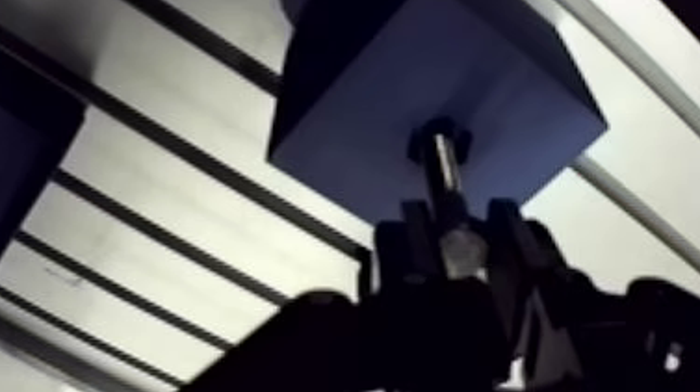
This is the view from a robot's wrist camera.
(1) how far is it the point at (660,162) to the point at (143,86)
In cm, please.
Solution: 22.4 centimetres
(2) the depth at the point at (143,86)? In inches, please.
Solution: 10.9 inches
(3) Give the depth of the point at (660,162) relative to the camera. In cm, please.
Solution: 29.7 centimetres
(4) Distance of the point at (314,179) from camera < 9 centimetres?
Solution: nope
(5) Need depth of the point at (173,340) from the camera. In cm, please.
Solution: 37.6 centimetres
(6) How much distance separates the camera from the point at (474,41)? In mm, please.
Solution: 188 millimetres
